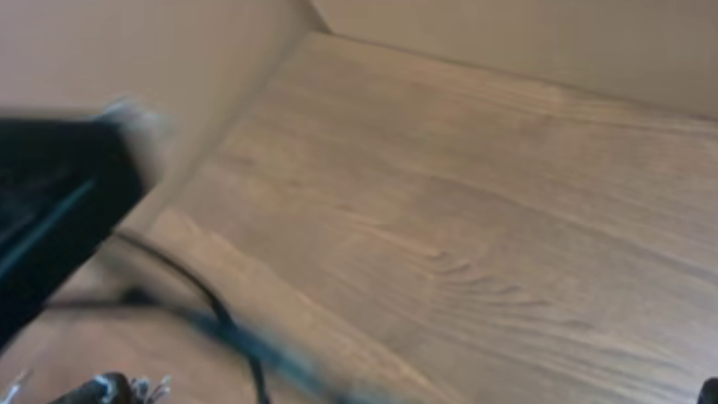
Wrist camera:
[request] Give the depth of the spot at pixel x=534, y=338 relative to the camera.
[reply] Approx. 52cm
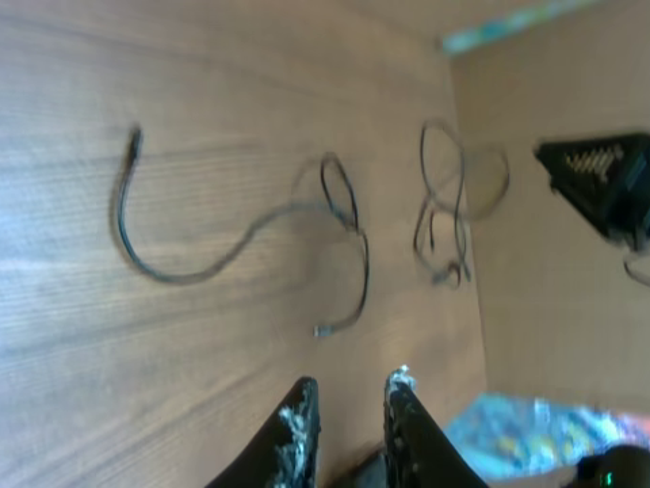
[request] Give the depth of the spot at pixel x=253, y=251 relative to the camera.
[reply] Approx. 57cm
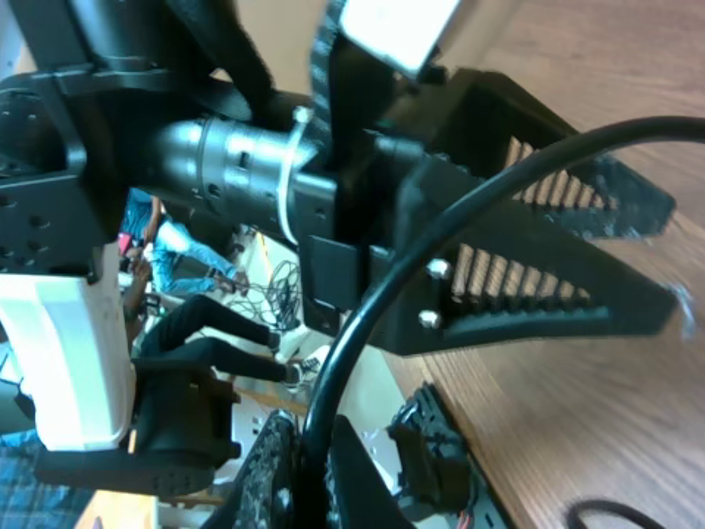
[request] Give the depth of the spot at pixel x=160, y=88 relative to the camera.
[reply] Approx. 16cm
